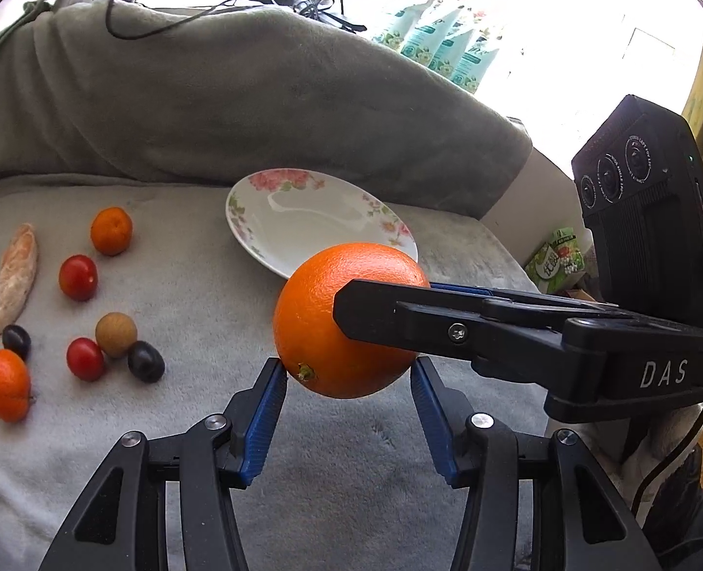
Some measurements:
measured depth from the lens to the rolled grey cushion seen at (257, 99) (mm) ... 228
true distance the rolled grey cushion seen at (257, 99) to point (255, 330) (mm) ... 206
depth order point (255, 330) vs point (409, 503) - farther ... point (255, 330)
